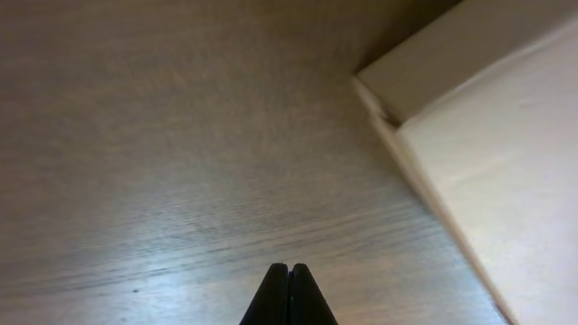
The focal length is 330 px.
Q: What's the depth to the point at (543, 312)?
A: 12.2 cm.
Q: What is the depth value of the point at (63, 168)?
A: 21.8 cm.
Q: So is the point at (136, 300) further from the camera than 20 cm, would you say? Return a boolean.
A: True
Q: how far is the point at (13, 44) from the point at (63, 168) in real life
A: 7.8 cm.
